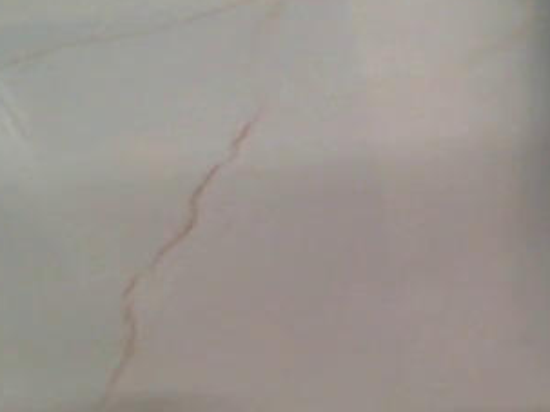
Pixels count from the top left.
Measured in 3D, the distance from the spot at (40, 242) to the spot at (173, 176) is 4 cm.
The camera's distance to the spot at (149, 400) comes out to 17 cm.
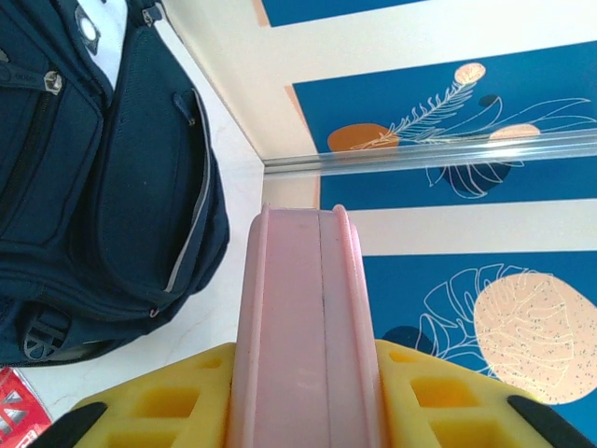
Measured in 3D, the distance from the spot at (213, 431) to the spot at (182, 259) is 29 cm.
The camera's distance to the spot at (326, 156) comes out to 89 cm.
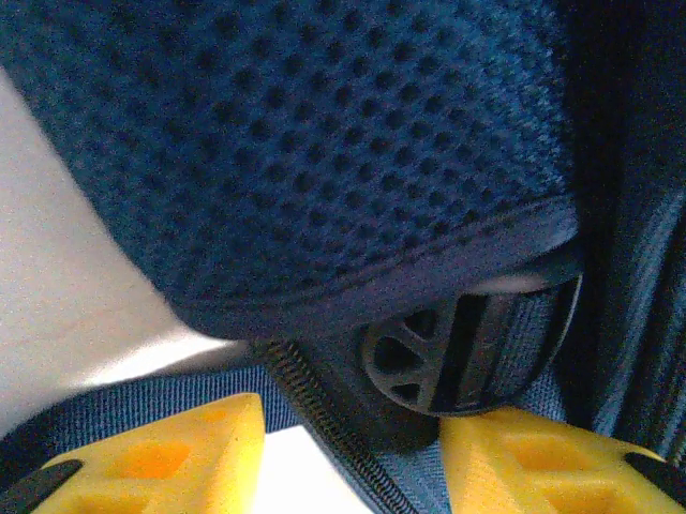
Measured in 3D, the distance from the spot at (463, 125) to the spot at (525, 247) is 2 cm.
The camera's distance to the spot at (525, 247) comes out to 7 cm.
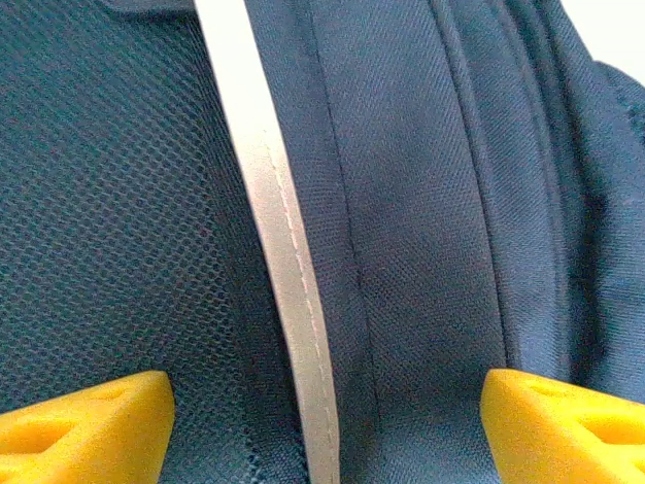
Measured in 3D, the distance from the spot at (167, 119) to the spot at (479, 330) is 9 cm.
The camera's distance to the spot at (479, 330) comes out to 10 cm.
